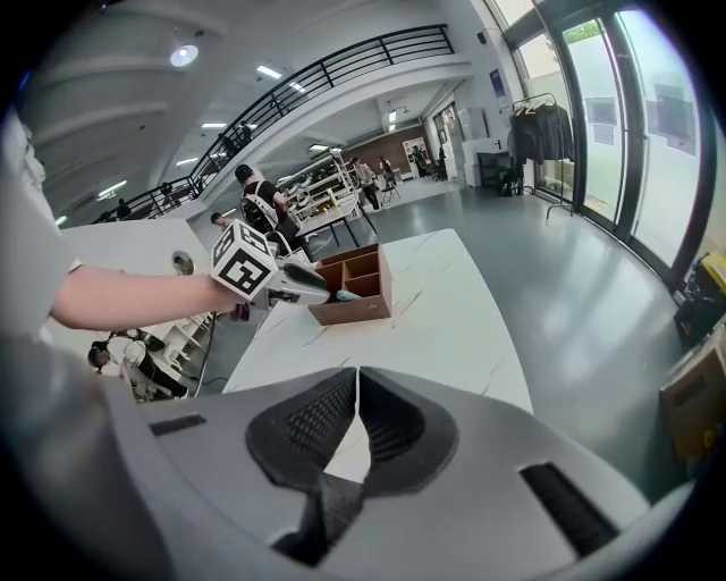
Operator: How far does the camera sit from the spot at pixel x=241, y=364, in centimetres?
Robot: 44.7 cm
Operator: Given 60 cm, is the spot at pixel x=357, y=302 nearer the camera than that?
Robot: Yep
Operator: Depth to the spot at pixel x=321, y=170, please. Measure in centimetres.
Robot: 354.4 cm
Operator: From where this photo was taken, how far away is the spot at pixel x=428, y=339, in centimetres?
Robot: 31.1 cm
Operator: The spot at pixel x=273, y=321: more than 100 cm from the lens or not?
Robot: Nope
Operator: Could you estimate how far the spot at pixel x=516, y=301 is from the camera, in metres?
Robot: 1.075 m
